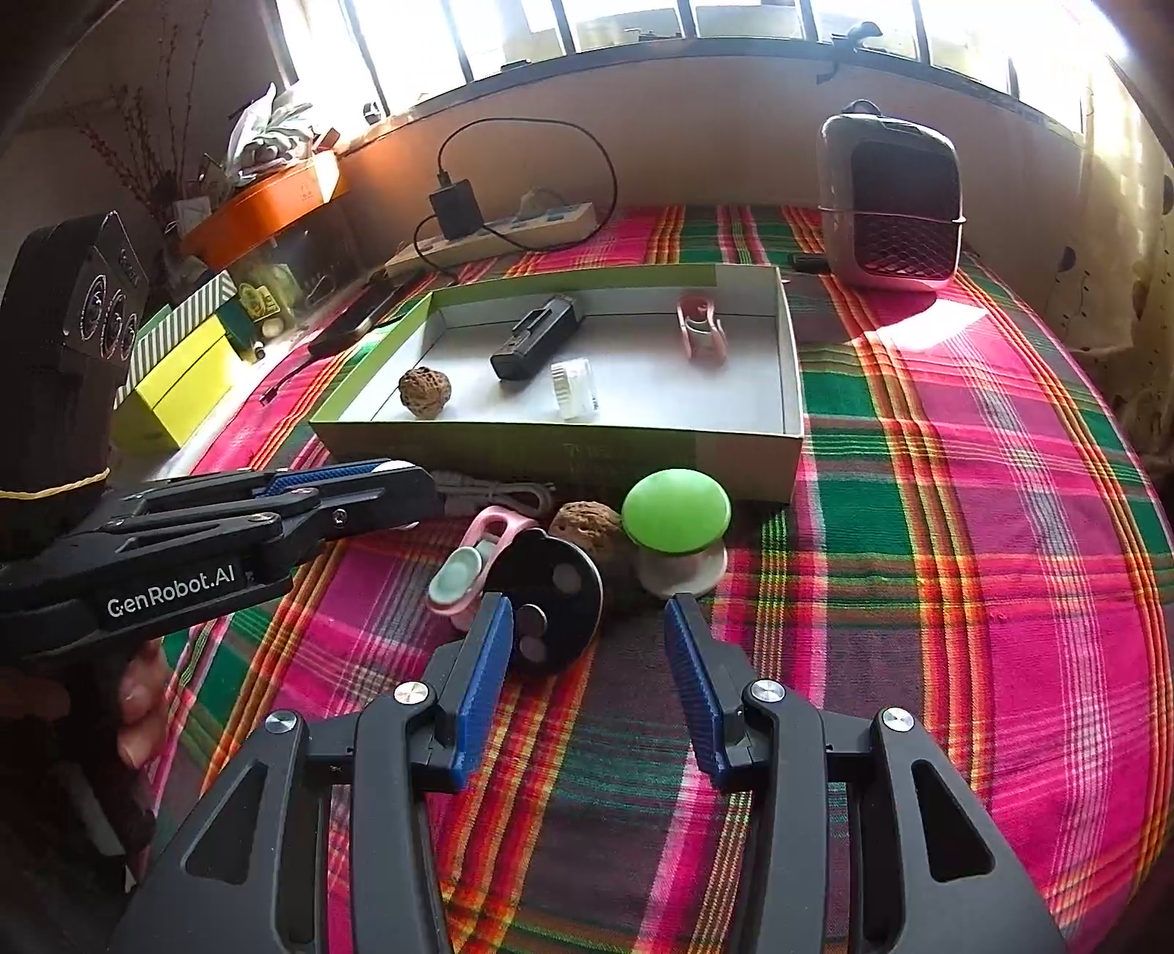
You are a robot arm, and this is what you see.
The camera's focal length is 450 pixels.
Prompt: If objects in the photo were listed from top to bottom, which of the pink clip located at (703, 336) or the green disc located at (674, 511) would come earlier?
[a] the pink clip
[b] the green disc
Response: [a] the pink clip

Prompt: If you ran a tape measure from the lens to each object, which of the green disc or the pink clip would give the smaller reading?
[a] the pink clip
[b] the green disc
Response: [b] the green disc

